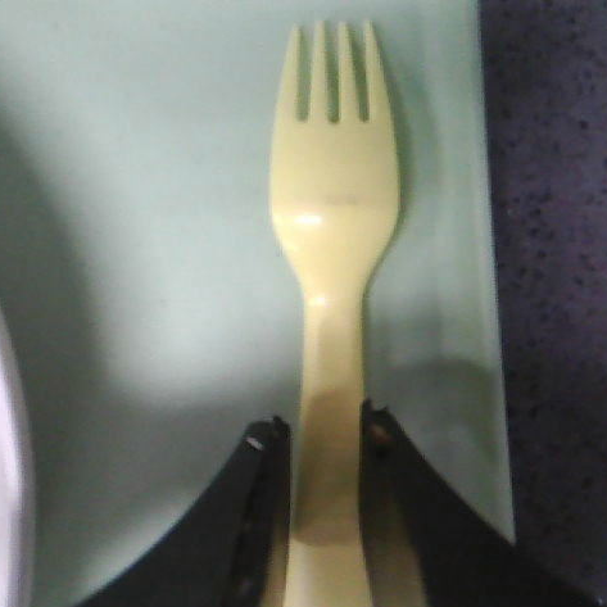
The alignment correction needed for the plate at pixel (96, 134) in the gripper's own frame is 4.9 cm left and 5.5 cm up.
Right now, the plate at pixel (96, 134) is 8.5 cm from the gripper tips.
